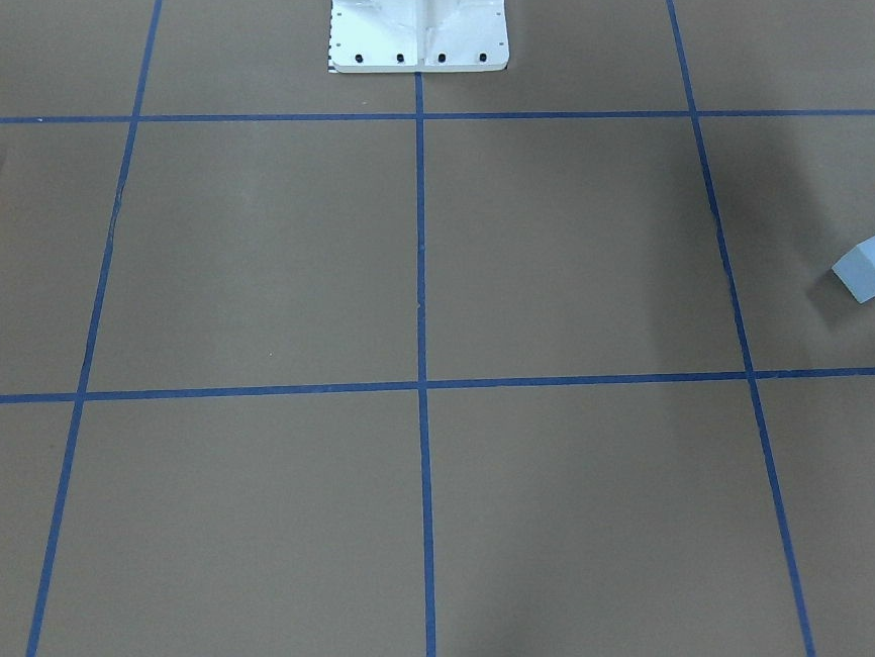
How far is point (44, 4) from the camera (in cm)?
105.4
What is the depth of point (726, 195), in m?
0.970
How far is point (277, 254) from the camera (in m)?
0.896
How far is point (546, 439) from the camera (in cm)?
81.4
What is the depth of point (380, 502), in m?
0.778
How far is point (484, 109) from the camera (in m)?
1.008
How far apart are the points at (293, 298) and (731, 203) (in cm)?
60.5
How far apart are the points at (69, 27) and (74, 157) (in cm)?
23.0
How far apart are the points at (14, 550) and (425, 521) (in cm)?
43.5
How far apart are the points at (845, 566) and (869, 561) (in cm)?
3.1
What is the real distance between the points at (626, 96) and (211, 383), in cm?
70.0
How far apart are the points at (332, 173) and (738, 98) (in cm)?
60.5
